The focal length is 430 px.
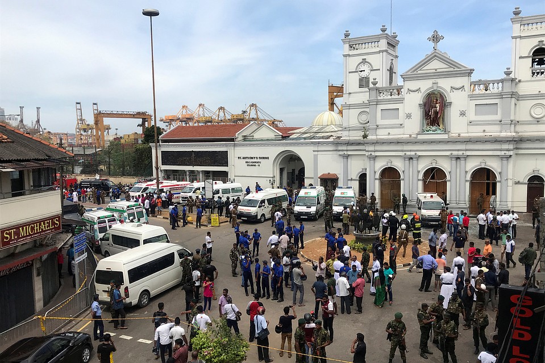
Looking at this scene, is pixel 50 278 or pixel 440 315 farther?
pixel 50 278

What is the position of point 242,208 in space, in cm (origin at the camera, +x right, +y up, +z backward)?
(-200, -183, -2906)

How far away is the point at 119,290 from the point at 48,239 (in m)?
4.14

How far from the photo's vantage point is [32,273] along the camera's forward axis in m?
15.5

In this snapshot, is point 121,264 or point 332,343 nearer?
point 332,343

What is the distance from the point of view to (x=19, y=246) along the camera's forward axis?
14945mm

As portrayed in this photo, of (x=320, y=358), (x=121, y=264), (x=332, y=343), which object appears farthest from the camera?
(x=121, y=264)

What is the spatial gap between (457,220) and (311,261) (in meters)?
8.73

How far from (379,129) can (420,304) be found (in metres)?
22.3

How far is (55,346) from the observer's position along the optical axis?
35.3 feet

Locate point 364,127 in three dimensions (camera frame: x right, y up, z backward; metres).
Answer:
(7.75, 4.57, -36.09)

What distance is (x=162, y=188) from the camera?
1526 inches

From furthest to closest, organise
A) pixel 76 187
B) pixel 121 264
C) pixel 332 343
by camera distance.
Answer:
pixel 76 187
pixel 121 264
pixel 332 343

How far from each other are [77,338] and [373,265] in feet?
29.9

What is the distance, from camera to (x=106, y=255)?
2136cm

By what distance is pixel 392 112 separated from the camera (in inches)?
1347

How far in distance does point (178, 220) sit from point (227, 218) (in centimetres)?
364

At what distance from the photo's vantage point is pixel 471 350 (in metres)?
11.2

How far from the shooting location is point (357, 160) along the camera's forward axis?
36156mm

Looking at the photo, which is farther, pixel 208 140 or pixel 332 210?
pixel 208 140

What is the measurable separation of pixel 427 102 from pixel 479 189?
7.45 meters

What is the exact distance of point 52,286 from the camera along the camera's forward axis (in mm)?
17234

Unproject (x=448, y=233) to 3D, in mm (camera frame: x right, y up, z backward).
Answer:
(9869, -2945, -24031)
